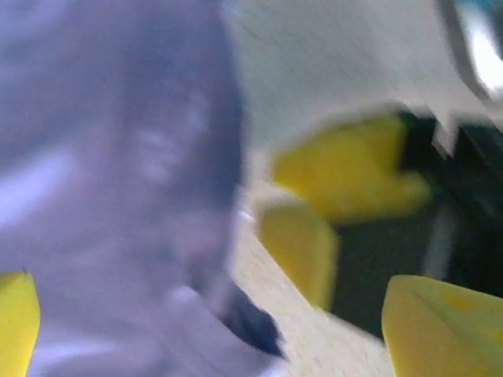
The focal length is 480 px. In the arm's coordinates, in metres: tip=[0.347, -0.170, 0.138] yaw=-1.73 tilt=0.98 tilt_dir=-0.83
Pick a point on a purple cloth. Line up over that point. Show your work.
Purple cloth: pixel (25, 101)
Where the gripper would land: (19, 272)
Error right in the picture ~ -0.002 m
Error up in the picture ~ 0.059 m
Picture right, in the arm's axes = (cos(yaw), sin(yaw)) = (cos(-1.73), sin(-1.73)) = (-0.159, -0.987)
Picture up, in the arm's axes = (-sin(yaw), cos(yaw)) = (0.987, -0.159)
Move = error right * picture right + error up * picture up = -0.002 * (-0.159, -0.987) + 0.059 * (0.987, -0.159) = (0.059, -0.007) m
Goal = tip + move = (0.347, -0.170) + (0.059, -0.007) = (0.406, -0.177) m
Length of the move = sqrt(0.059**2 + (-0.007)**2) = 0.059 m
Lined up to begin with (within 0.02 m)? 0.059 >= 0.02, so no
